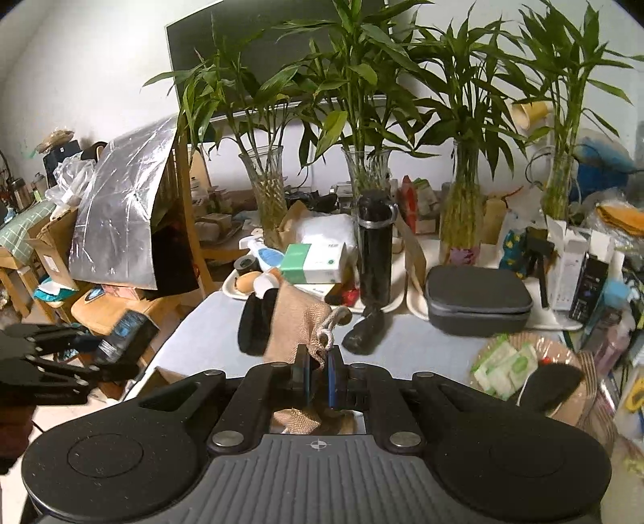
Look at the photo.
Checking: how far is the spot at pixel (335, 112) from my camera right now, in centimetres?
About 48.8 cm.

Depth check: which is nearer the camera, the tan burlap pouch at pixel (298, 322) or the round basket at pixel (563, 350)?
The tan burlap pouch is nearer the lens.

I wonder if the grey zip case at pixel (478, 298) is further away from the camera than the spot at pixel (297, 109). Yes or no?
No

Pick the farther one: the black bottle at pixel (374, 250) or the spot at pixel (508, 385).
I think the black bottle at pixel (374, 250).

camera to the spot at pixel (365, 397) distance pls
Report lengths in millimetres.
Looks like 82 mm.

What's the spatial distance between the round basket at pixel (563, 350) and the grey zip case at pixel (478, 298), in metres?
roughly 0.203 m

